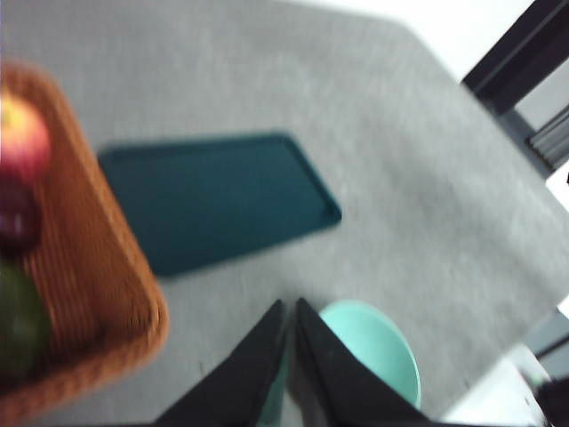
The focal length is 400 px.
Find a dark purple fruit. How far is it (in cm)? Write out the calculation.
Location: (20, 217)
Endpoints: (20, 183), (20, 253)
Apparent size = 253 - 183 = 70 px
Real size: about 5.3 cm
Depth = focal length * real size / apparent size = 400 * 5.3 / 70 = 30.3 cm
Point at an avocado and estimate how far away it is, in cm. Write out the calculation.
Location: (24, 319)
Endpoints: (25, 275), (25, 375)
Apparent size = 375 - 275 = 100 px
Real size: about 6.5 cm
Depth = focal length * real size / apparent size = 400 * 6.5 / 100 = 26.0 cm
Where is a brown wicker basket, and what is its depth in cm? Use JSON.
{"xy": [87, 267], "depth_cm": 33.0}
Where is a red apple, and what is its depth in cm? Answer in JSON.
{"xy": [24, 142], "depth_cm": 31.3}
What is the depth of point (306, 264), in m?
0.469
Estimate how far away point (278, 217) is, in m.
0.487
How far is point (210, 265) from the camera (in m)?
0.408
